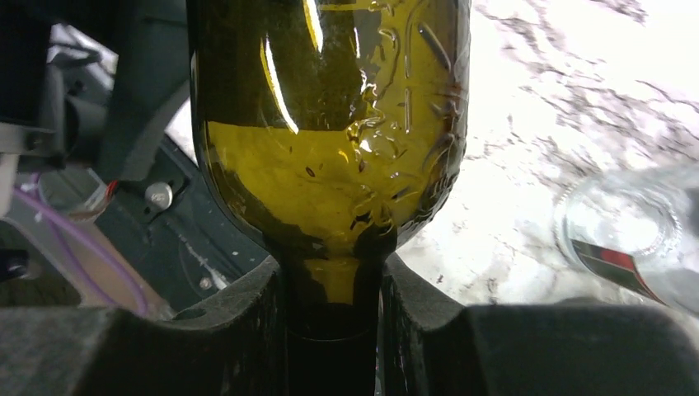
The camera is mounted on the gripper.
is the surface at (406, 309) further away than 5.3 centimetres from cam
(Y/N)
Y.
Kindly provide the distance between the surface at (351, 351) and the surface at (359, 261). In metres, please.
0.031 metres.
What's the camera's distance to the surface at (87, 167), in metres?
0.342 metres.
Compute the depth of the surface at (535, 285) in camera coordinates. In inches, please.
12.8 inches.
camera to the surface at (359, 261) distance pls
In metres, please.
0.093 metres.
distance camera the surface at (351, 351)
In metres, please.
0.105 metres.
